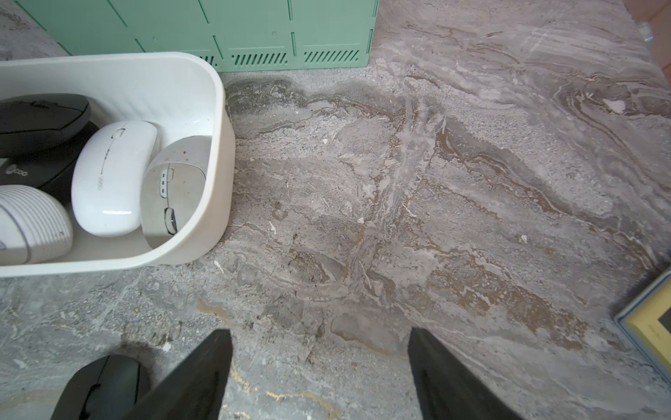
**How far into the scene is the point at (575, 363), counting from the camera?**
Approx. 17.8 cm.

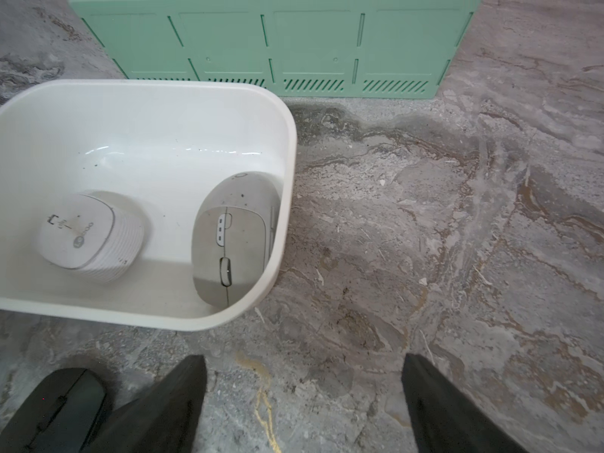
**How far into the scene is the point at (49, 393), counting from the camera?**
Approx. 17.5 cm.

